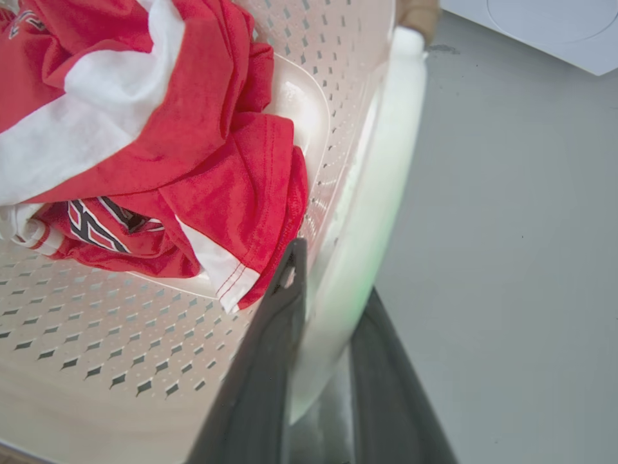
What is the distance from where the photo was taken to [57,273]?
8.86 inches

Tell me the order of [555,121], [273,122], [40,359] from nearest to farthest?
[40,359] < [273,122] < [555,121]

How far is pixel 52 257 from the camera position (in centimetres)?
23.2

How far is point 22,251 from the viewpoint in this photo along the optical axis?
0.228m

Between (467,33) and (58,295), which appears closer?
(58,295)

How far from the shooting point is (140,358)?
189 millimetres

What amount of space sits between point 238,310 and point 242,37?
0.616 ft

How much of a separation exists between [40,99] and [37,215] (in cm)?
8.2

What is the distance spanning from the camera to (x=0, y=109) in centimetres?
17.9

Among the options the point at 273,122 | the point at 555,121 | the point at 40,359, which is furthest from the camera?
the point at 555,121

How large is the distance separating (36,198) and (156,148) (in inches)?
3.35

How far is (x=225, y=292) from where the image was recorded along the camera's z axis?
22.6cm

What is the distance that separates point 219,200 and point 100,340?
11.2 cm

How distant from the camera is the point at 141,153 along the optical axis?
19.2cm

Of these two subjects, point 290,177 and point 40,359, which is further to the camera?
point 290,177

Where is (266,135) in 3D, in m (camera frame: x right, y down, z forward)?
(-0.032, -0.071, 0.230)

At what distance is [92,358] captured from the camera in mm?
179

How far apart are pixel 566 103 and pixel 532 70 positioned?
0.058 metres

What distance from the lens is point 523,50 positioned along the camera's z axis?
0.388m

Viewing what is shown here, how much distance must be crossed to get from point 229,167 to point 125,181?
0.212 feet

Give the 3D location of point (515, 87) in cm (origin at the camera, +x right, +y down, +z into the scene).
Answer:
(25.5, -17.9, 38.0)

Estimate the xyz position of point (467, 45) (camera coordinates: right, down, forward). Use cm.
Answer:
(20.0, -23.7, 39.1)

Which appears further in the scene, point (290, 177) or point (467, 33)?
point (467, 33)
